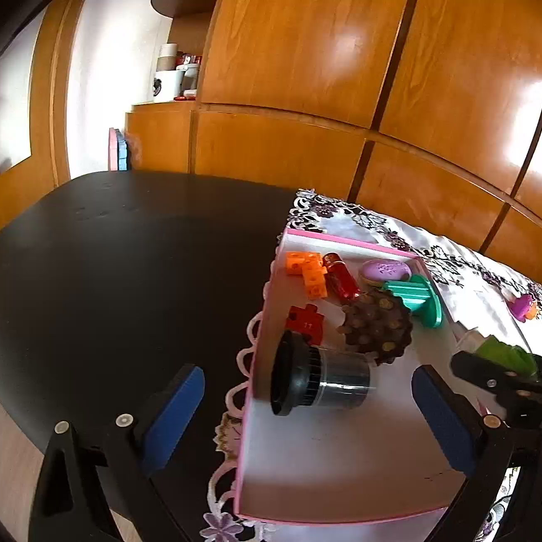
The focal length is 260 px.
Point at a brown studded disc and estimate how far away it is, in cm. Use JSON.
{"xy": [378, 327], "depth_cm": 19.2}
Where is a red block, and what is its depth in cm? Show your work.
Pixel: (304, 323)
Opposite edges: (285, 323), (323, 325)
Apparent span = √((323 - 285)² + (325 - 323)²) = 38 px
True span ≈ 3.2 cm
Distance = focal length × true span / apparent span = 260 × 3.2 / 38 = 21.9 cm
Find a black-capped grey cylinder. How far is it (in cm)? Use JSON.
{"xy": [318, 380], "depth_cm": 14.7}
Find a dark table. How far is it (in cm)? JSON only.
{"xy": [121, 271], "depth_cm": 24.0}
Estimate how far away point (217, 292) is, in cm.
24.8
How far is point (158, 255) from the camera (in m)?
0.272
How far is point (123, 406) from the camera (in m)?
0.142
